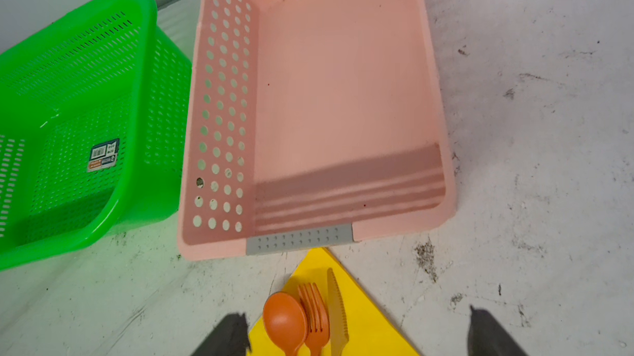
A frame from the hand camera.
Prompt: Estimate how far the orange spoon at column 284, row 317 sits to the left or right of the gripper tips. (Unit: inches)
Response: left: 2.0

Prompt: tcp to the pink basket at column 318, row 161 along the approach axis, how far
(Unit: inches)
Response: 8.7

Prompt: How far is the orange spoon at column 284, row 317 beyond where the jaws currently end, along the gripper axis (inches)?
Response: 4.9

Prompt: Determine whether the gripper is lined up with the pink basket at column 318, row 161 to a tolerance of 1 inch.
Response: nope

Prompt: How much further along its pointing direction must the tool tip go to reach the level of the yellower knife at column 335, row 304 (inches)?
Response: 5.1

